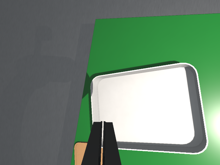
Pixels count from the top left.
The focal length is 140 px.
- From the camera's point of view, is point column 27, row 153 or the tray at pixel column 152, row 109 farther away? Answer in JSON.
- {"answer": "point column 27, row 153"}
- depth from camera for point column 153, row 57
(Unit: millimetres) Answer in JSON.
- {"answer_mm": 434}
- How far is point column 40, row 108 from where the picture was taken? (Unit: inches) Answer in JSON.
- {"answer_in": 62.5}
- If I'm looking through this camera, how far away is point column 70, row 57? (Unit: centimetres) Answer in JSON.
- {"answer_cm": 148.4}
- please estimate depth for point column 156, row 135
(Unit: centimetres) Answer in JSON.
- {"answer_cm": 40.8}
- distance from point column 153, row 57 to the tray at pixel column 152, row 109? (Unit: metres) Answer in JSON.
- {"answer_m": 0.153}
